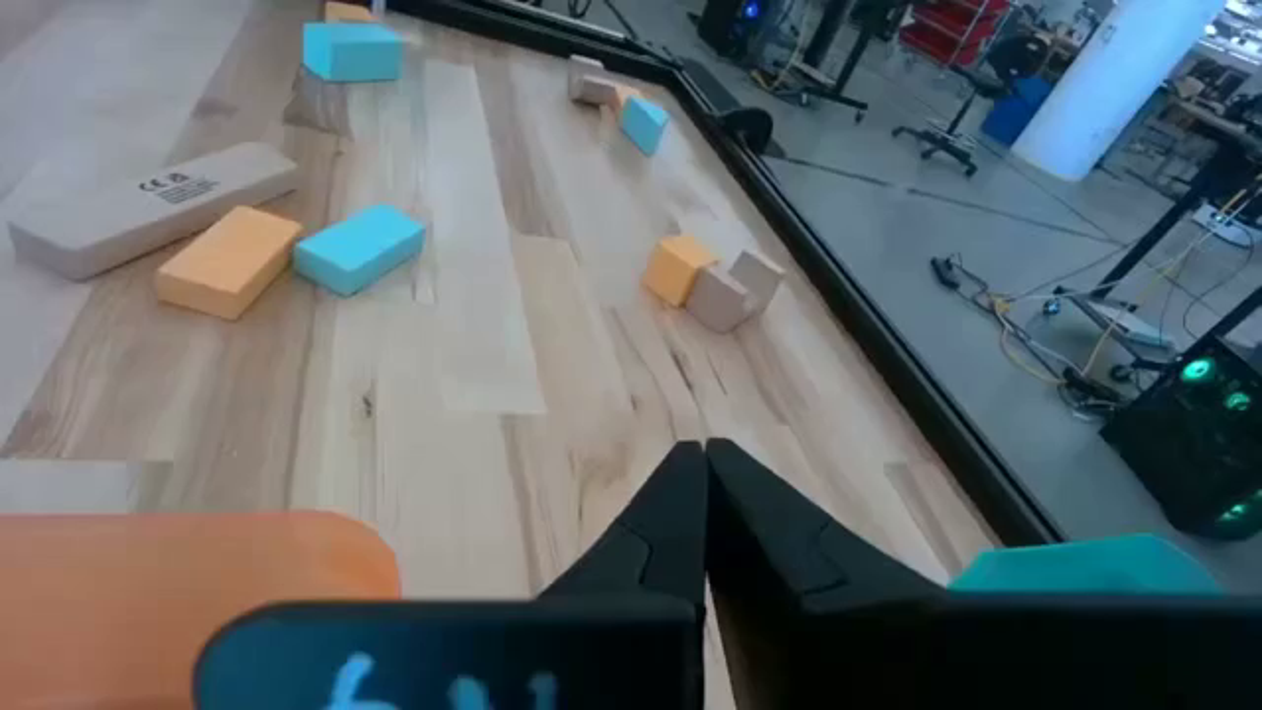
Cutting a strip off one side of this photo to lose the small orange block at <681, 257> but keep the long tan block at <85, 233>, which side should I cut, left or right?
right
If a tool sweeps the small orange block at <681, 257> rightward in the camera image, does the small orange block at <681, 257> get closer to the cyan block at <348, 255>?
no
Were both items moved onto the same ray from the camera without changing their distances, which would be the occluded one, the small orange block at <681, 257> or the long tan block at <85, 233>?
the small orange block
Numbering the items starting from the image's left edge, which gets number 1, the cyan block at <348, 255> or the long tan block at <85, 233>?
the long tan block
